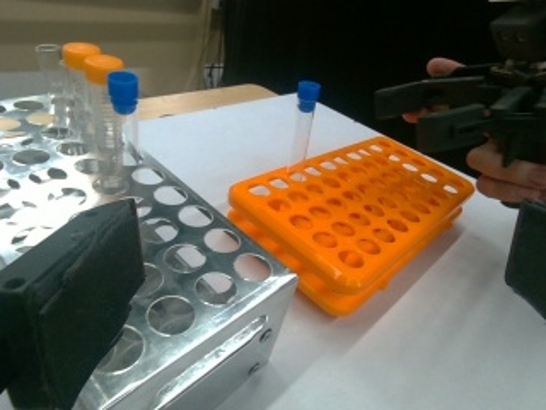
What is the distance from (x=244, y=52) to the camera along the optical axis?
4.795 feet

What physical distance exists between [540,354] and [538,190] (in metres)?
0.123

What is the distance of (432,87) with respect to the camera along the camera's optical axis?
297 millimetres

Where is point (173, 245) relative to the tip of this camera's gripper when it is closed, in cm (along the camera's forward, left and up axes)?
(7.2, 6.2, -1.8)

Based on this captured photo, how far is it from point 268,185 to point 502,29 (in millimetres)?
205

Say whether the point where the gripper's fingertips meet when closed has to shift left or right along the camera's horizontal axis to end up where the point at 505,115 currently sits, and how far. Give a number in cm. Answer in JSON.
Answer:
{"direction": "right", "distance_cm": 12.5}

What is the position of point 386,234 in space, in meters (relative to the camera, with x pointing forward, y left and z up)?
(0.278, -0.086, -0.023)

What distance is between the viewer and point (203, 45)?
1.775 m

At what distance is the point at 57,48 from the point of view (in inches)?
10.23

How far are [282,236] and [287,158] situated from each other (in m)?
0.211

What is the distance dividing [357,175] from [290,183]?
0.267 feet

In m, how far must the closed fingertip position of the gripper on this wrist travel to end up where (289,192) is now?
0.182

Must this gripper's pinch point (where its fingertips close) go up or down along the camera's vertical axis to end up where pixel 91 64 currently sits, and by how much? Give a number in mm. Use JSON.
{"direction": "up", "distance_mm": 81}

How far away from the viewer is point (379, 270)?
0.801 feet

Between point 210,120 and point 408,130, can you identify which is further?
point 408,130

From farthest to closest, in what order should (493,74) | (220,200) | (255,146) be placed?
(255,146), (220,200), (493,74)

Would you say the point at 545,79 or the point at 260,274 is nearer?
the point at 260,274

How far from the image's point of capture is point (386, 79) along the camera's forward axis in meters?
1.184

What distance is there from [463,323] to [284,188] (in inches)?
6.90

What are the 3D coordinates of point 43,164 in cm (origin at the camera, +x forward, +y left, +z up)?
(21.4, 13.0, 2.3)

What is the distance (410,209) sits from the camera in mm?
310

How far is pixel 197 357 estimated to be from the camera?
0.147 metres

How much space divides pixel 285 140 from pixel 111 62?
294 mm

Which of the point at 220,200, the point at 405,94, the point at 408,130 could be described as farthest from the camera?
the point at 408,130

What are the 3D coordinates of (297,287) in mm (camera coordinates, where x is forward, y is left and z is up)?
(262, -18, -58)

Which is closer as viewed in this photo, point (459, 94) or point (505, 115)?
point (505, 115)

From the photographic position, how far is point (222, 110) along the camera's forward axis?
1.741 feet
